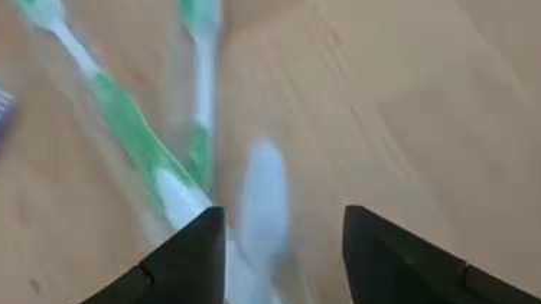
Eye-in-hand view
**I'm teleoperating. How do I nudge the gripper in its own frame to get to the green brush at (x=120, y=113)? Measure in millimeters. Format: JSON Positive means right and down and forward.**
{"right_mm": -54, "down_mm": -6, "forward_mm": 68}

